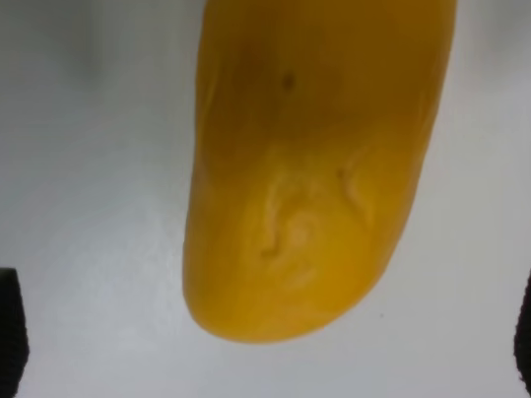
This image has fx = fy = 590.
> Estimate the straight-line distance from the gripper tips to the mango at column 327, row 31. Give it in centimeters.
The fingertips are 5.7 cm from the mango at column 327, row 31.
